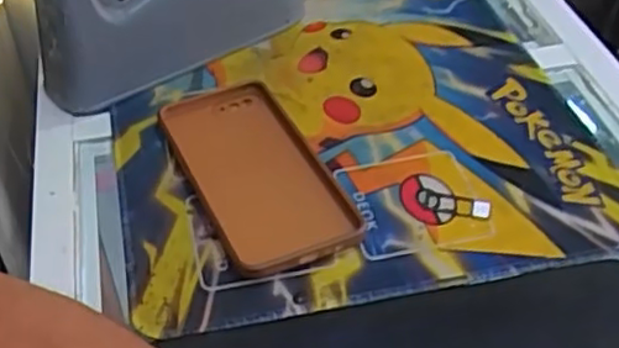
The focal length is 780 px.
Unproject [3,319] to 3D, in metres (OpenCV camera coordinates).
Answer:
(-0.130, 0.061, 0.319)

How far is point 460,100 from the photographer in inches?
20.90

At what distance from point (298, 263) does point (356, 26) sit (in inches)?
9.37

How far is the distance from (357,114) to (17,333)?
0.279 metres

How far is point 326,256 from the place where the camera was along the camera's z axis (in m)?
0.426

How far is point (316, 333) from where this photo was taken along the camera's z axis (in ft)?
1.302

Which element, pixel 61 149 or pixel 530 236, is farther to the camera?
pixel 61 149

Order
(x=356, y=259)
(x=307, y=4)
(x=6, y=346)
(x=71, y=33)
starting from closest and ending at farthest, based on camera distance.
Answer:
1. (x=6, y=346)
2. (x=356, y=259)
3. (x=71, y=33)
4. (x=307, y=4)

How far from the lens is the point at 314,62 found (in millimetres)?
558

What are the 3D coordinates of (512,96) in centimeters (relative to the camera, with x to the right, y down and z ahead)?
(13.4, -5.1, 52.8)

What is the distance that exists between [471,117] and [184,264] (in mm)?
214

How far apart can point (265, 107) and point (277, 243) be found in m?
0.123

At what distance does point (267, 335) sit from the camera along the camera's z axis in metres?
0.395

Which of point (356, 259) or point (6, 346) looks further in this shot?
point (356, 259)

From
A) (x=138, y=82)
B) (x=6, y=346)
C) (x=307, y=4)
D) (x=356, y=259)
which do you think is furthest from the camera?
(x=307, y=4)

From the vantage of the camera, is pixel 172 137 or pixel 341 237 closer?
pixel 341 237

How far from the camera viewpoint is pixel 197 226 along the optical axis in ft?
1.464

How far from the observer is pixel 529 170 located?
0.479m

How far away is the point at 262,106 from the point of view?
0.525 metres

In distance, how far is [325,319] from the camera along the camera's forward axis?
402mm

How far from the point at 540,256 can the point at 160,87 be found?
0.887ft

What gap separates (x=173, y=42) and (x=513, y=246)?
0.276m

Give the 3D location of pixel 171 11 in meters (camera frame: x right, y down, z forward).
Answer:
(-0.097, -0.113, 0.535)
